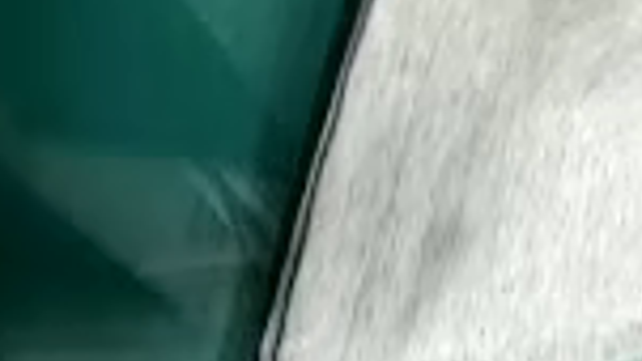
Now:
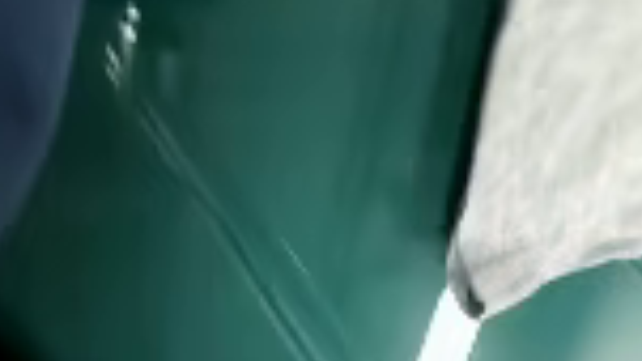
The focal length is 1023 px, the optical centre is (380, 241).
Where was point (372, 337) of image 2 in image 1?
out of view
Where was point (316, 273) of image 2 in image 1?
out of view
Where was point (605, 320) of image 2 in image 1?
out of view
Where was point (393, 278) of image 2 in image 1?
out of view
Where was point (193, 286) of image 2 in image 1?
out of view
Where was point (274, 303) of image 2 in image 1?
out of view
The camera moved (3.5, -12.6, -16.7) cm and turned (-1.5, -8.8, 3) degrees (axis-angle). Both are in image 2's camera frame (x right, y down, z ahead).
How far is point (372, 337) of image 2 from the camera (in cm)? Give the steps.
Match in image 1: out of view, so can't triangulate
Depth by eye ≈ 27.6 cm
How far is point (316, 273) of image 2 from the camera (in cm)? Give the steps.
Match in image 1: out of view, so can't triangulate
Depth by eye ≈ 25.2 cm
